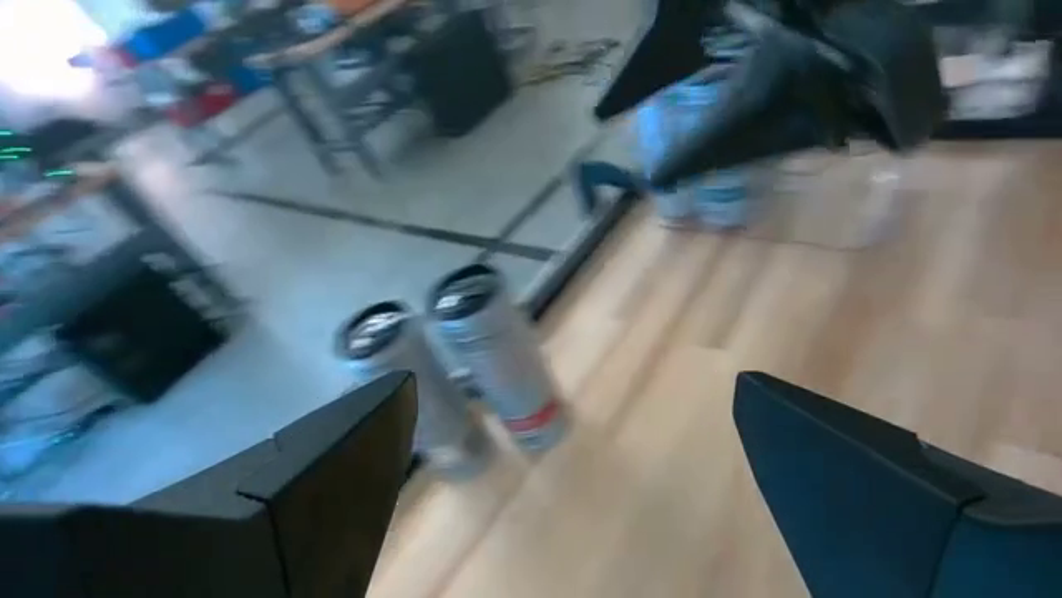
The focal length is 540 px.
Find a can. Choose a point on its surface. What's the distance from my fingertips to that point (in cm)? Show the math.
Where the fingertips would meet: pixel (584, 397), depth ~ 11.0 cm
Can: pixel (482, 324), depth ~ 34.9 cm
Forward = object depth - fingertip depth = 34.9 - 11.0 = 23.9 cm
Right of the fingertips ~ -4.4 cm
Down from the fingertips ~ -0.5 cm
Total distance = sqrt(forward**2 + right**2 + down**2) = sqrt(23.9**2 + (-4.4)**2 + (-0.5)**2) = 24.3 cm
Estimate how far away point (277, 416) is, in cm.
204.5
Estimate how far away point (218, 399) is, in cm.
226.7
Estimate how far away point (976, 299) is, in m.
0.395
